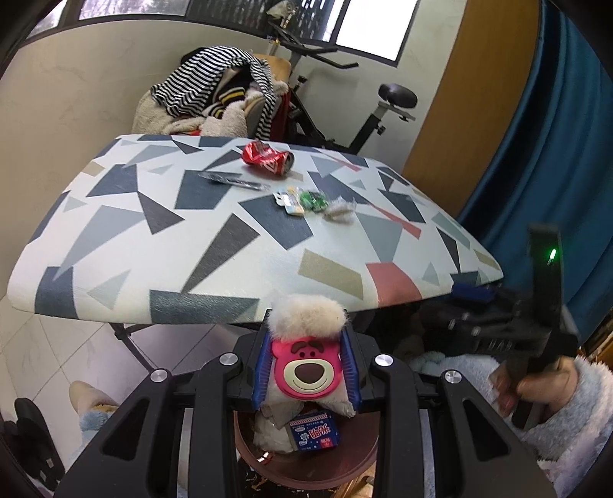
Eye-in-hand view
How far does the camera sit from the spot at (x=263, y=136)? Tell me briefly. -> Measured from the camera, the spot at (x=263, y=136) is 83.2 centimeters away.
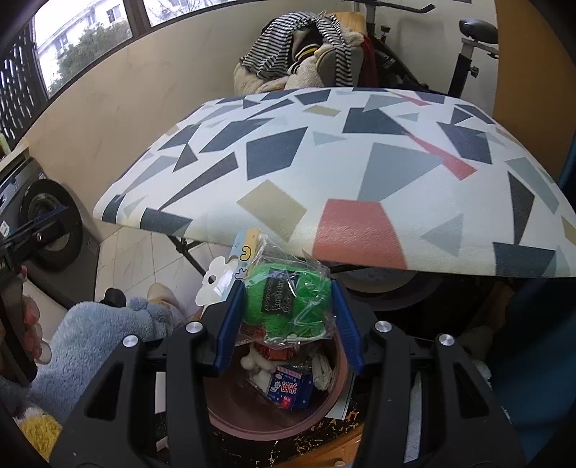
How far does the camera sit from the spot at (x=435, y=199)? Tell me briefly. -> Measured from the camera, the spot at (x=435, y=199) is 19.8 centimeters away.
